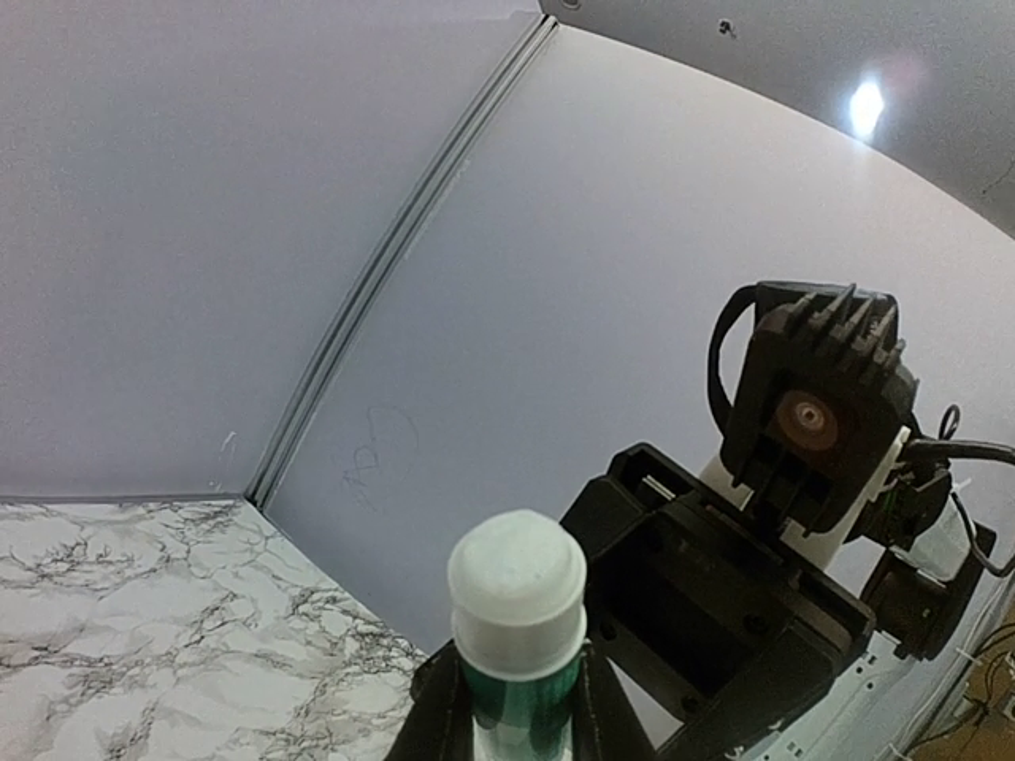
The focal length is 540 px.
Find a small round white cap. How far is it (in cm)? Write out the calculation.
Pixel: (516, 569)
Edges: (451, 596), (581, 596)
Apparent span = 581 - 451 = 130 px
Physical span ≈ 1.6 cm
Depth = focal length * physical span / apparent span = 540 * 1.6 / 130 = 6.6 cm
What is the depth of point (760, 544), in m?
0.144
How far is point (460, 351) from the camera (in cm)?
74.4
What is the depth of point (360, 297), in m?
0.787
